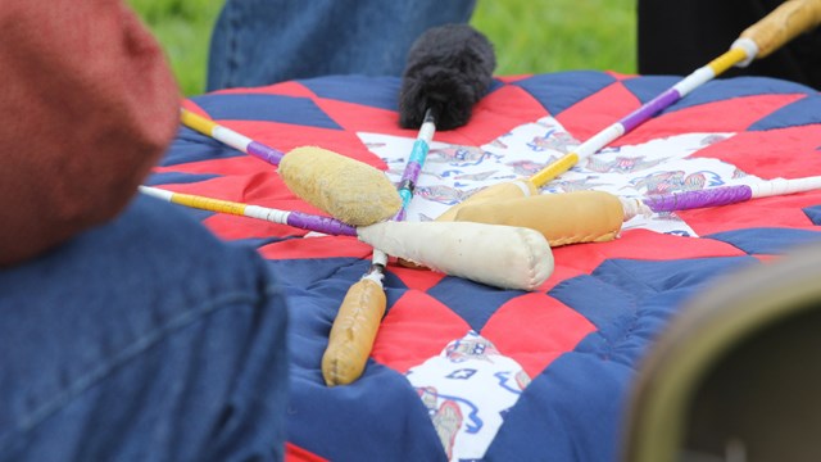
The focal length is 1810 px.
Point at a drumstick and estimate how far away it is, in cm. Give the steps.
Location: (417, 240)
Endpoints: (140, 190), (552, 267)
Apparent span = sqrt((552 - 140)^2 + (267 - 190)^2) = 419 px
Real span ≈ 42.5 cm
Distance = focal length * real span / apparent span = 1810 * 42.5 / 419 = 183.6 cm
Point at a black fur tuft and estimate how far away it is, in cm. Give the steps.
Location: (445, 76)
Endpoints: (411, 127), (476, 31)
Apparent span = sqrt((476 - 411)^2 + (127 - 31)^2) = 116 px
Real span ≈ 15.4 cm
Distance = focal length * real span / apparent span = 1810 * 15.4 / 116 = 240.3 cm
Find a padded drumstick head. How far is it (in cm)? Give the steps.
Location: (340, 185)
Endpoints: (281, 161), (398, 211)
Apparent span = sqrt((398 - 281)^2 + (211 - 161)^2) = 127 px
Real span ≈ 13.4 cm
Distance = focal length * real span / apparent span = 1810 * 13.4 / 127 = 191.0 cm
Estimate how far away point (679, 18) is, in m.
2.914
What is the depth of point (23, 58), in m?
1.294
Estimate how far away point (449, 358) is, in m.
1.736
